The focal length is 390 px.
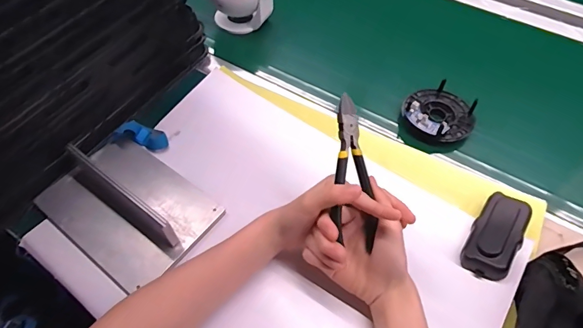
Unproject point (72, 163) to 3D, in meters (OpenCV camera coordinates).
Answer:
(-0.293, 0.000, 0.523)

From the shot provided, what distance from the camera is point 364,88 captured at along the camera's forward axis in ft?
3.055

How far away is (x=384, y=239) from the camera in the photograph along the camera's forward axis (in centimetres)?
38.4

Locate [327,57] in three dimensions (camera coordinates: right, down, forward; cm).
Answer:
(7.8, -23.2, 85.7)

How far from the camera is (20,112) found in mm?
422

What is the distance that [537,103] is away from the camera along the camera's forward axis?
907 millimetres

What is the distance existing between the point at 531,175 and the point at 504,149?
9.0 cm

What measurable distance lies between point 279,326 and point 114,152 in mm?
319

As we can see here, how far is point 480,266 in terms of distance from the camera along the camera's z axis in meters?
0.438

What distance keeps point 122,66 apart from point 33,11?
0.134 meters

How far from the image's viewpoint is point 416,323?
0.370 meters

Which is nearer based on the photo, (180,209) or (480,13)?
(180,209)

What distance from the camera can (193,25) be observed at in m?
0.599

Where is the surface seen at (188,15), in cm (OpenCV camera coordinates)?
(-15.3, -21.9, 57.9)

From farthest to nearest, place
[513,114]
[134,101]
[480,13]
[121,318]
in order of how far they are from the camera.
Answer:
1. [513,114]
2. [480,13]
3. [134,101]
4. [121,318]

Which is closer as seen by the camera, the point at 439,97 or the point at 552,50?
the point at 439,97

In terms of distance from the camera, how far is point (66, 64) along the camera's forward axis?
44.1cm

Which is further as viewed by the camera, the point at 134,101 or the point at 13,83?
the point at 134,101

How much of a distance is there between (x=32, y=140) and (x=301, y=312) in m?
0.361

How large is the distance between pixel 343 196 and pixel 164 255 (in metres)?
0.238

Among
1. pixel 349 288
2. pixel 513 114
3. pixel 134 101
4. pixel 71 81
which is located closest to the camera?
pixel 349 288

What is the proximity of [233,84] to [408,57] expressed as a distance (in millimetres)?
474

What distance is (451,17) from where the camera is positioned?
2.758ft
